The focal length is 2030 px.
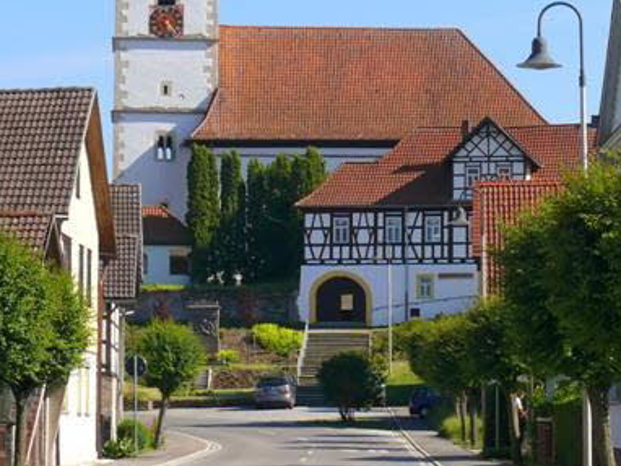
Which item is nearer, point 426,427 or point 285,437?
point 285,437

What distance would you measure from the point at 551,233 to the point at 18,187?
1644 cm

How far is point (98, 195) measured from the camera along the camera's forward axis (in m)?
48.2

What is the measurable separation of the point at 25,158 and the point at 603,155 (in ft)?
48.8

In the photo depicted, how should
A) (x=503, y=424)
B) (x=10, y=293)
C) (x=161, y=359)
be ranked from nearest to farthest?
1. (x=10, y=293)
2. (x=503, y=424)
3. (x=161, y=359)

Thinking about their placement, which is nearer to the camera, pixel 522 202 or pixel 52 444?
pixel 52 444

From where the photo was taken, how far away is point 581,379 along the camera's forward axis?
31.9 m

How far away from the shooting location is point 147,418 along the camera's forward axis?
6892 cm

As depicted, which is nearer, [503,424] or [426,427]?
[503,424]

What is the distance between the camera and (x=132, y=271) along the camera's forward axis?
54.6m

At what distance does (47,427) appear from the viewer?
41208mm

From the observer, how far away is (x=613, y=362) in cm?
2787

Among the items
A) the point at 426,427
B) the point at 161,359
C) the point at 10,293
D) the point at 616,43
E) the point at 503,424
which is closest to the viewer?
the point at 10,293

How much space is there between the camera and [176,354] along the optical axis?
59267 mm

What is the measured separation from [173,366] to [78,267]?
48.8 feet

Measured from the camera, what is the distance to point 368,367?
75.2 metres

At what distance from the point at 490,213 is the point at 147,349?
36.5 ft

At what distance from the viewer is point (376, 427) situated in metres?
69.9

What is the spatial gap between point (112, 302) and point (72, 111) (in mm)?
10633

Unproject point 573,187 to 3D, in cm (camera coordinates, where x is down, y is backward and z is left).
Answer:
(-65, -2889, -375)

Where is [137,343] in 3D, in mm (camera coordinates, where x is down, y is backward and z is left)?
(3307, -61270, 5186)

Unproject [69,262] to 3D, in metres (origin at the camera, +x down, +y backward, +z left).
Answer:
(0.60, -42.09, 4.97)

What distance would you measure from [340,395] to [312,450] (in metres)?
22.7
